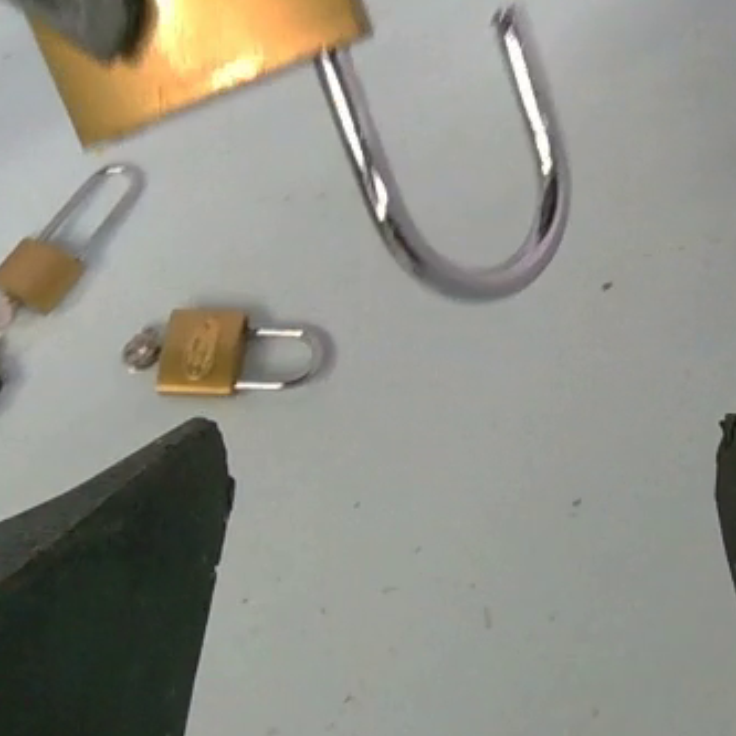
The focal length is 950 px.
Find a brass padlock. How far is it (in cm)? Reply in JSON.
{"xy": [188, 352], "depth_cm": 38.4}
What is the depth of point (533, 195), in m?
0.429
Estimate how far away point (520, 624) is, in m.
0.344
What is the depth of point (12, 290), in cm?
40.0
